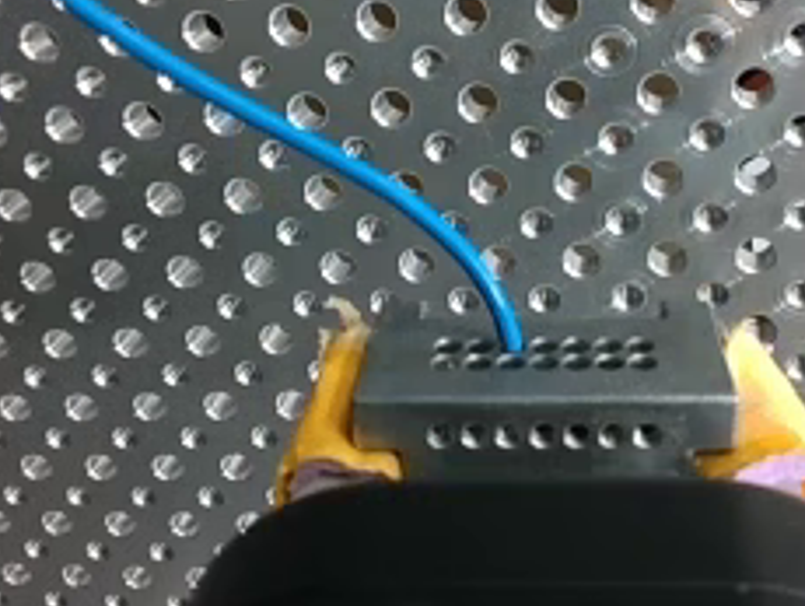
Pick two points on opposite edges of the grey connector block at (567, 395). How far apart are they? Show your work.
Actual span ≈ 4.3 cm
Edge pixels: (357, 401), (732, 391)
Apparent span = sqrt((732 - 357)^2 + (401 - 391)^2) = 375 px
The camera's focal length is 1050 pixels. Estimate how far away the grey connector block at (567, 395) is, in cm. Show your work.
Depth = focal length * actual span / apparent span = 1050 * 4.3 / 375 = 12.0 cm
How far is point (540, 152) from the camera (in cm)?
23.8
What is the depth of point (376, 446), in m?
0.123
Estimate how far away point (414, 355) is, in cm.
12.8
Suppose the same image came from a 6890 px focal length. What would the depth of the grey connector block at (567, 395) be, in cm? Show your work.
Depth = focal length * actual span / apparent span = 6890 * 4.3 / 375 = 79.0 cm
